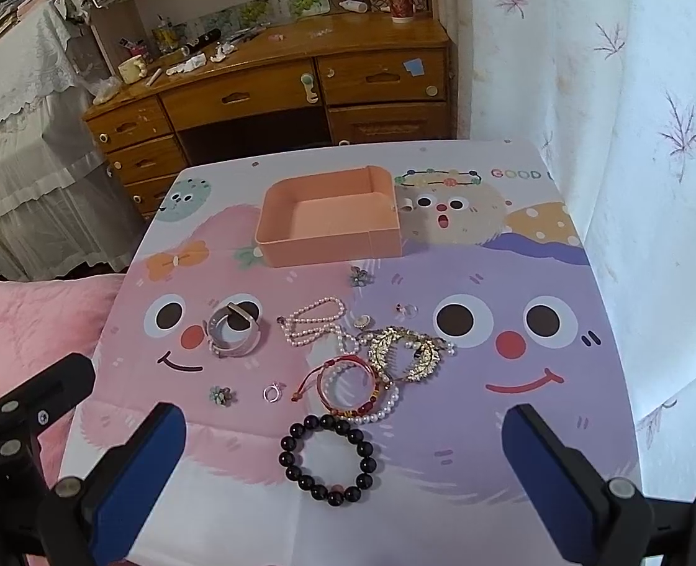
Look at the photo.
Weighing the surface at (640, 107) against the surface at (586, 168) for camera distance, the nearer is the surface at (640, 107).
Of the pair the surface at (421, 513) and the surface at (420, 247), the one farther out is the surface at (420, 247).
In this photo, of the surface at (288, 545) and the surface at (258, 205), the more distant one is the surface at (258, 205).
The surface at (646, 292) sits 28.0 cm from the camera.
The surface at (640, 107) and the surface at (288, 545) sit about 49.9 cm from each other.
